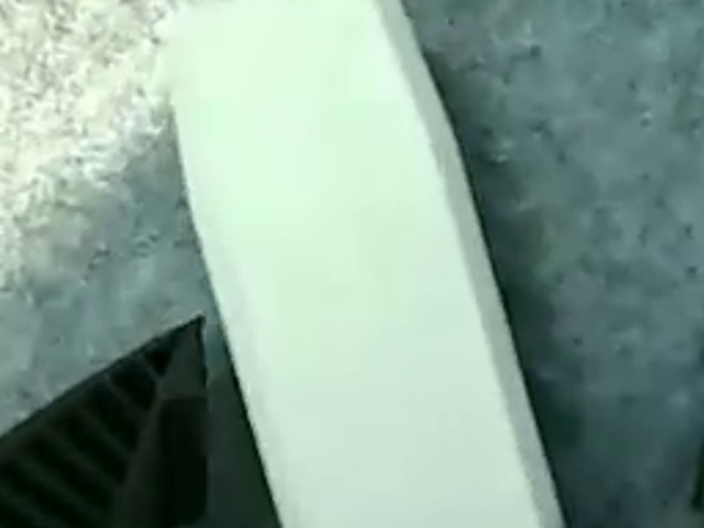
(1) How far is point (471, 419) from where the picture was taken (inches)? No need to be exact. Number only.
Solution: 3
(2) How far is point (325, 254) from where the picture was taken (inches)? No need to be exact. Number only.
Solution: 3
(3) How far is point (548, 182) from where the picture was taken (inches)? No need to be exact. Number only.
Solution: 4
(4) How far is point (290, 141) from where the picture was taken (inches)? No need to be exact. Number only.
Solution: 4
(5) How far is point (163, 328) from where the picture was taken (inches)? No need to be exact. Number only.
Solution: 5
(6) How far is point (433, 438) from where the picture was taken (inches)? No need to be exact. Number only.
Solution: 3
